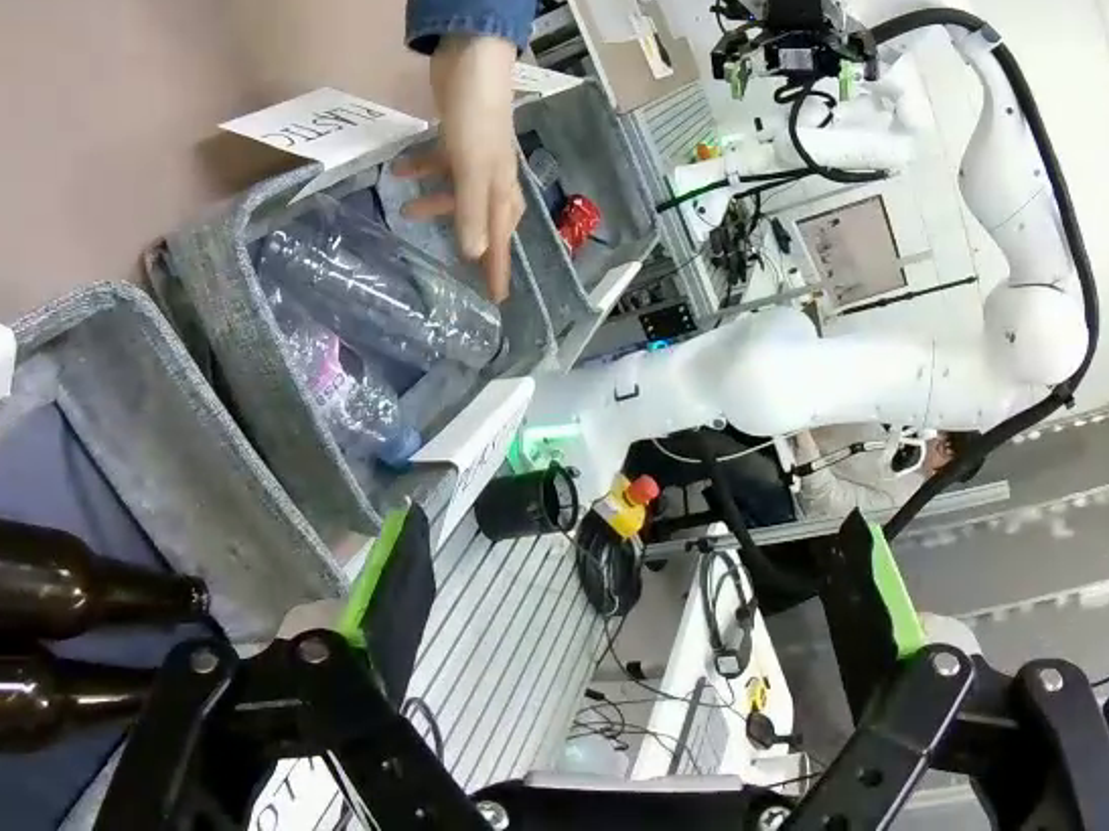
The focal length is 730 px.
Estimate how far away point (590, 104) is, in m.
0.862
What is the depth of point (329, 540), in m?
0.415
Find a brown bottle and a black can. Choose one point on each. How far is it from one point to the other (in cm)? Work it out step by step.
Brown bottle: pixel (1, 576), depth ≈ 23.9 cm
Black can: pixel (528, 505), depth ≈ 85.8 cm
Gap across the image ≈ 19.4 cm
Depth gap = 85.8 − 23.9 = 61.9 cm
Straight-line distance = √(gap across the image² + depth gap²) = √(19.4² + 61.9²) = 64.9 cm
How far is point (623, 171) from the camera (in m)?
0.914
